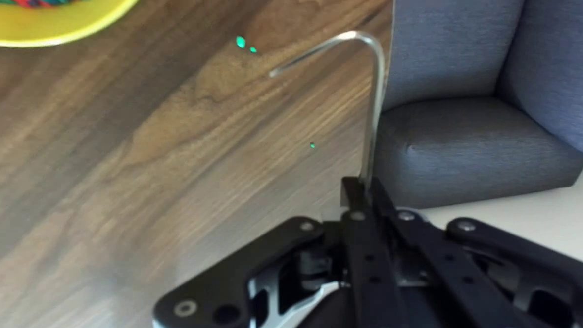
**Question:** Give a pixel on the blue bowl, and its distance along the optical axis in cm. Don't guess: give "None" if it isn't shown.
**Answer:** None

**Question:** Depth reading at the yellow bowl? (Unit: cm)
Don't guess: give "None" if it isn't shown.
**Answer:** 19.6 cm

